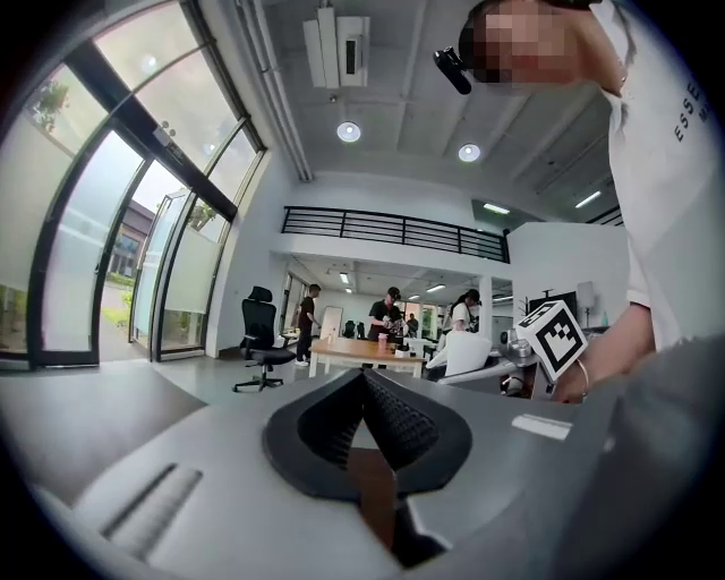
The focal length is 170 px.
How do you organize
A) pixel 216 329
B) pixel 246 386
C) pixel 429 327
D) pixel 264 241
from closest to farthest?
pixel 246 386 → pixel 216 329 → pixel 264 241 → pixel 429 327

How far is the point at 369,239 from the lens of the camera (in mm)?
3903

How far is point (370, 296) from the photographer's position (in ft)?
22.059

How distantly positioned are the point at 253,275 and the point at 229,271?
66.9 centimetres

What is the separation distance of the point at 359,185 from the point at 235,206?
3.073 meters

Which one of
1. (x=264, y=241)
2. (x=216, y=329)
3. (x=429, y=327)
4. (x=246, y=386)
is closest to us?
(x=246, y=386)

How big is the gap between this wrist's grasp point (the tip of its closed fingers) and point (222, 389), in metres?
2.378

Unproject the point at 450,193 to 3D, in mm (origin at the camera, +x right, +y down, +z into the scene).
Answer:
(2532, -2725, 4281)

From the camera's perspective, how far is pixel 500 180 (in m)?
4.068

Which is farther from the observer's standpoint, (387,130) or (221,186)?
(387,130)

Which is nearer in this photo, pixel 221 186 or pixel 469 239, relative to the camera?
pixel 221 186

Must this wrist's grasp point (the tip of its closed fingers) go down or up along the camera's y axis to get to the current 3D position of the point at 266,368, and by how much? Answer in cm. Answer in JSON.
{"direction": "down", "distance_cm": 91.4}

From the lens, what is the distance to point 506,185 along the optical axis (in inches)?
159.66

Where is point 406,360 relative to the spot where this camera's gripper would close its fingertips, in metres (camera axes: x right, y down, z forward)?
(0.394, 0.627, 1.377)

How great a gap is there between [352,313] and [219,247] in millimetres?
4887

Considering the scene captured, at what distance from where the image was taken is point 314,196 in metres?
4.109

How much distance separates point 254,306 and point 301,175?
3.943m

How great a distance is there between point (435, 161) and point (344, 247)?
151.19 inches

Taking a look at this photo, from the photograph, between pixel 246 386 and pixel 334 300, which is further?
pixel 334 300

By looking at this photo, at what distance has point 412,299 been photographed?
6.056m

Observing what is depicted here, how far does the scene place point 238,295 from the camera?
9.149ft

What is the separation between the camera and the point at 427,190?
425.1cm

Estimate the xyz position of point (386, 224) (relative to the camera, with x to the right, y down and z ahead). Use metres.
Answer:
(0.589, -1.518, 4.000)

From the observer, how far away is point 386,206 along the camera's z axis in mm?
4090

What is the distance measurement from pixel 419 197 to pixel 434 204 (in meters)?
0.438

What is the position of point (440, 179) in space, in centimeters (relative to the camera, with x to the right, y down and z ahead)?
(217.2, -302.8, 411.3)

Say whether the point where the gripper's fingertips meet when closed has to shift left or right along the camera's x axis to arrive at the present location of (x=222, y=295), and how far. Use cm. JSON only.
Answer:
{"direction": "left", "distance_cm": 233.3}
